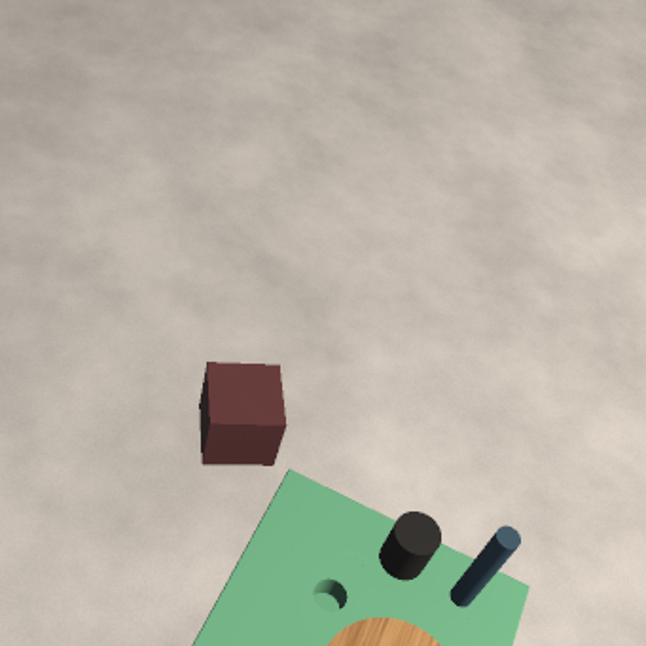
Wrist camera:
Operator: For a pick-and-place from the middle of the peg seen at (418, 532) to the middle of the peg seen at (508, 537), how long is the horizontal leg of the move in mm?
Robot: 27
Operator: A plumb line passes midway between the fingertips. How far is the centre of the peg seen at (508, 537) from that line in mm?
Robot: 162
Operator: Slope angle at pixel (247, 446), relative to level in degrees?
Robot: 90
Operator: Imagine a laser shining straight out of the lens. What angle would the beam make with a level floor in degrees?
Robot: 47
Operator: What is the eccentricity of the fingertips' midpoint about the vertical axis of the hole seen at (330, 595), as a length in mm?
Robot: 128
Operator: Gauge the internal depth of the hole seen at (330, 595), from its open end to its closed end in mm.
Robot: 13
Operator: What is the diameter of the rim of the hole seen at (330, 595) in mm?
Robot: 13
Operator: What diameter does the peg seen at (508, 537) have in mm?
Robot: 9
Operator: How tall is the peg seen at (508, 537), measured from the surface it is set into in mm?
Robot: 51
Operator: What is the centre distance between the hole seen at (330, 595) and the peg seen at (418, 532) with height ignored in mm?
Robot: 35
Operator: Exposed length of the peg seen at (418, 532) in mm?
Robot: 22
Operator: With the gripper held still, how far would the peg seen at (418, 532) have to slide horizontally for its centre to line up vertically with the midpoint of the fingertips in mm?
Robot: 159
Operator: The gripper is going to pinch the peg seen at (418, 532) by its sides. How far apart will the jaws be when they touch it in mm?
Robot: 19
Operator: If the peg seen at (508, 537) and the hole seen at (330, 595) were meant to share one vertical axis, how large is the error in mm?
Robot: 53
